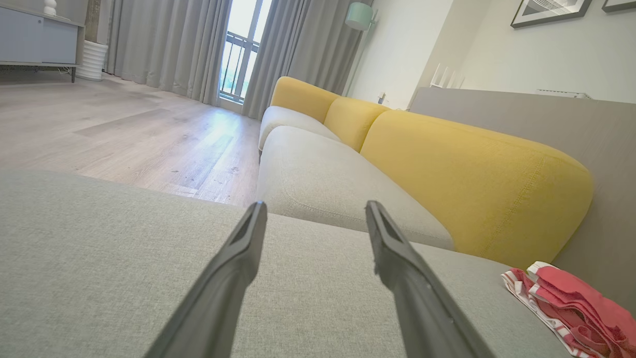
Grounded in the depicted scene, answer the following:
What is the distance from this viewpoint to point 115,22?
2.839 meters

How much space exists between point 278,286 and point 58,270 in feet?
0.623

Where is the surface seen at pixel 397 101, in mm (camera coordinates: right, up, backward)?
(639, 618, -2065)

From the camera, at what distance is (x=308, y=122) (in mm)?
2046

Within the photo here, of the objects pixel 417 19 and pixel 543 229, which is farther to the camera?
pixel 417 19

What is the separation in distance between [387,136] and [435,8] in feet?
3.953

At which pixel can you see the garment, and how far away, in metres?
[574, 312], 0.347 metres

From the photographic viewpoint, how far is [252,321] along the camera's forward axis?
211 millimetres

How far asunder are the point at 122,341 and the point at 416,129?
125.8 cm

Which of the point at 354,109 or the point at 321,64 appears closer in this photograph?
the point at 354,109

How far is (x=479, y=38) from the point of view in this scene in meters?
1.762

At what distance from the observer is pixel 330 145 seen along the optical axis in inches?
52.30

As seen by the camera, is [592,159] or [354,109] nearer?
[592,159]

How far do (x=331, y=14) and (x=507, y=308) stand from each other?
373.0 centimetres

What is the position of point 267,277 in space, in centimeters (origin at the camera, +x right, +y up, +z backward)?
(-5.4, -10.6, -26.7)

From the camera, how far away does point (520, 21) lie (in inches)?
57.34

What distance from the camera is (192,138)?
1.849 meters

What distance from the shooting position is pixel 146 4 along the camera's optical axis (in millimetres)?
2888
